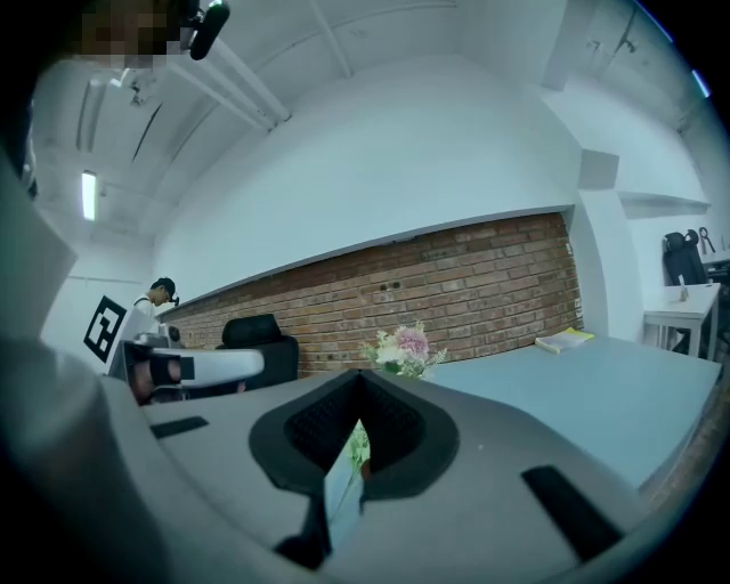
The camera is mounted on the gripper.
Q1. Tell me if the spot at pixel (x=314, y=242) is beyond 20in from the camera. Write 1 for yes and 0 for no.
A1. 1

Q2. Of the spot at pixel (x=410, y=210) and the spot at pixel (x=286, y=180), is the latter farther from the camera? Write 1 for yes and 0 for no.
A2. 1

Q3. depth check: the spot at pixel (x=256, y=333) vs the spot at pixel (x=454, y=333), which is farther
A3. spot at pixel (x=256, y=333)

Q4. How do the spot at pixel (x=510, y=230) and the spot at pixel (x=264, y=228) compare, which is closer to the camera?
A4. spot at pixel (x=510, y=230)

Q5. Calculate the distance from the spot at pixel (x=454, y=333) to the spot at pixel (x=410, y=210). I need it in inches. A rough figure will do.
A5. 26

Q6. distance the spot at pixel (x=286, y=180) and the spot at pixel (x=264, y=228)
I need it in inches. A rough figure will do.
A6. 14

